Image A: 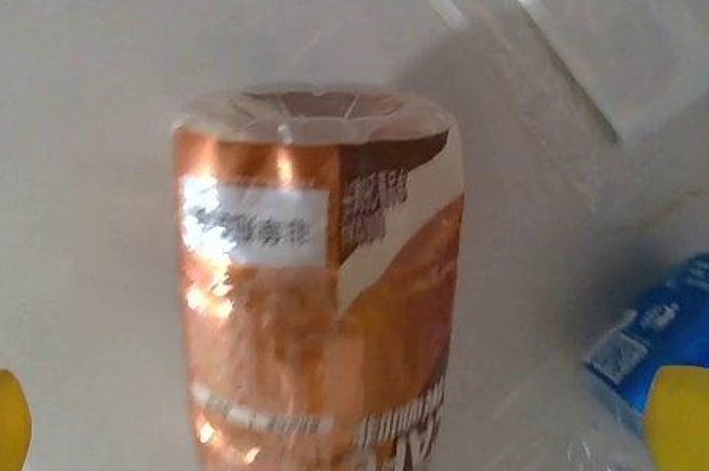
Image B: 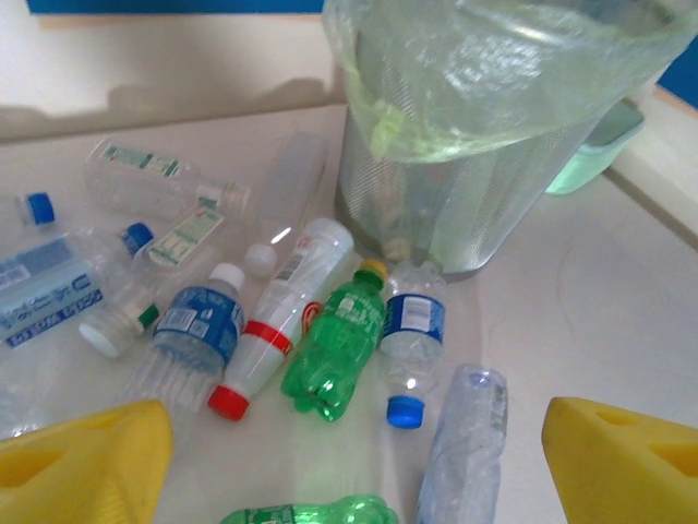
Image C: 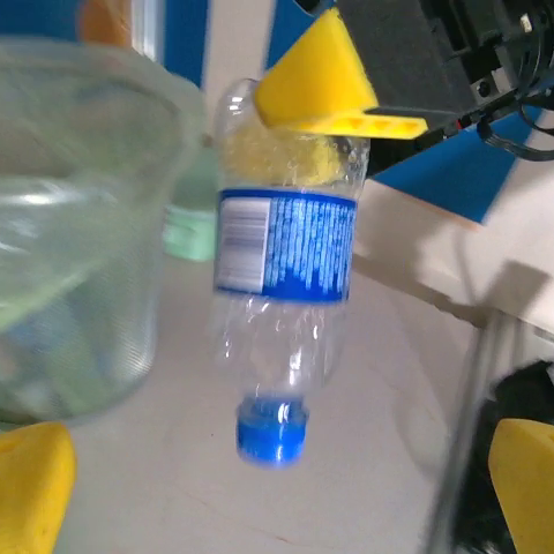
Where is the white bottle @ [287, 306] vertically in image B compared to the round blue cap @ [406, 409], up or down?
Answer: Up
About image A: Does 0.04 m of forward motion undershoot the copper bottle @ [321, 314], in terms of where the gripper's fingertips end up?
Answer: No
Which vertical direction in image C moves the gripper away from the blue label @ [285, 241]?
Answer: Down
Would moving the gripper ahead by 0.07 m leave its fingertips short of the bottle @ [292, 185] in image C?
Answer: Yes
